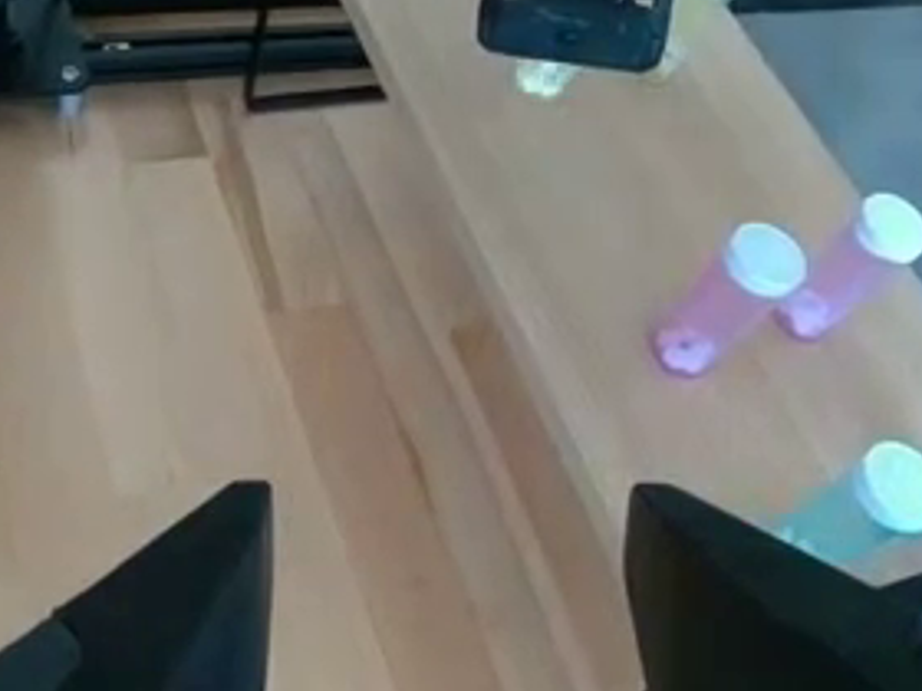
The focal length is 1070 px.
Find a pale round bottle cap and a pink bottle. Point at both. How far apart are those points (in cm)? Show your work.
Pale round bottle cap: pixel (897, 485), depth ≈ 31.6 cm
Pink bottle: pixel (759, 268), depth ≈ 35.0 cm
Difference across the image ≈ 7.4 cm
Depth difference = 35.0 − 31.6 = 3.4 cm
Distance = √(difference across the image² + depth difference²) = √(7.4² + 3.4²) = 8.1 cm
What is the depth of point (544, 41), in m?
0.326
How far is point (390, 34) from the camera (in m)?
0.461
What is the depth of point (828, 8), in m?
2.404
